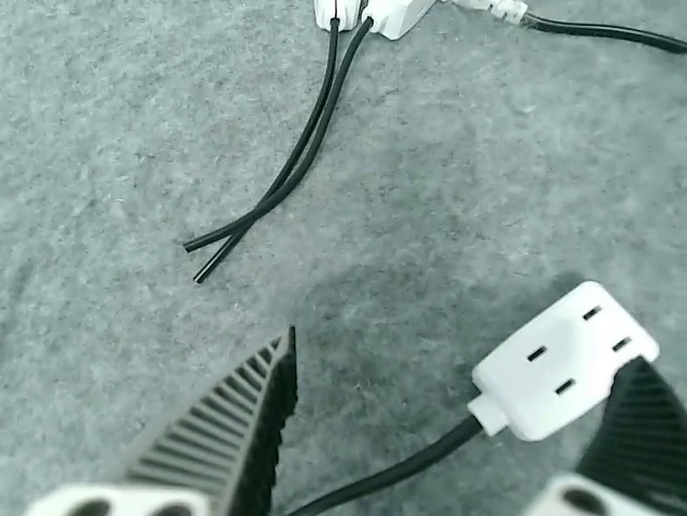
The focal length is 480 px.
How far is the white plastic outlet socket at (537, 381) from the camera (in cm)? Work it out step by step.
Real size ≈ 5.7 cm
Opposite edges: (482, 423), (629, 314)
Apparent size = √((629 − 482)² + (423 − 314)²) = 183 px
Depth = focal length × real size / apparent size = 480 × 5.7 / 183 = 15.0 cm
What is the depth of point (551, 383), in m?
0.147
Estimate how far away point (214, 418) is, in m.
0.091
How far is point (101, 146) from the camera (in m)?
0.224
